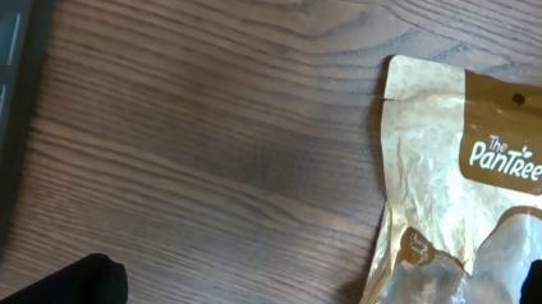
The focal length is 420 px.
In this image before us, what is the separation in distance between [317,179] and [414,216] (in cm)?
6.4

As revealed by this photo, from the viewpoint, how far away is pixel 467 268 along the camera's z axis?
0.221 metres

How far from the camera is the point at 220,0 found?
9.67 inches

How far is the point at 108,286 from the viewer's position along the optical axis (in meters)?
0.101

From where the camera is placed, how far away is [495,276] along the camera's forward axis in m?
0.228

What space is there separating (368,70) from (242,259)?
14.4cm

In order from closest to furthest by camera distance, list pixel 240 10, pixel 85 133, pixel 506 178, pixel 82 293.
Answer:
1. pixel 82 293
2. pixel 506 178
3. pixel 240 10
4. pixel 85 133

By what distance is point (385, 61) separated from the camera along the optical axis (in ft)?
0.792

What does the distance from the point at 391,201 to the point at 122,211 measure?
0.169 metres

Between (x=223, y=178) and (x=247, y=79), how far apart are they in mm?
63

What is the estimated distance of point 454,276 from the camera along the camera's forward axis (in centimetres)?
22.3

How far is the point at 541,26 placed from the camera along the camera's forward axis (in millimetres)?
226

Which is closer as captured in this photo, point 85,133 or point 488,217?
point 488,217

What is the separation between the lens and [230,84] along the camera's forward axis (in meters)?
0.254

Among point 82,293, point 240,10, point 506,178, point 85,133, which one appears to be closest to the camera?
point 82,293

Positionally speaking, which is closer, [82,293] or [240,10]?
[82,293]

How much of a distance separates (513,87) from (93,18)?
9.91 inches

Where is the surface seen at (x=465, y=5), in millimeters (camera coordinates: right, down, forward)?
(115, -86, 230)

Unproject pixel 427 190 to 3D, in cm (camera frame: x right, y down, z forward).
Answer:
(8.5, 2.1, 21.7)

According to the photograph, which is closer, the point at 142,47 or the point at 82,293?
the point at 82,293

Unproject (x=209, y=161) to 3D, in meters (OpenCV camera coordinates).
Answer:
(-0.038, 0.006, 0.265)

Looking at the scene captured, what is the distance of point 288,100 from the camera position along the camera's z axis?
0.828 feet

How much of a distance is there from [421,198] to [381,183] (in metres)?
0.038
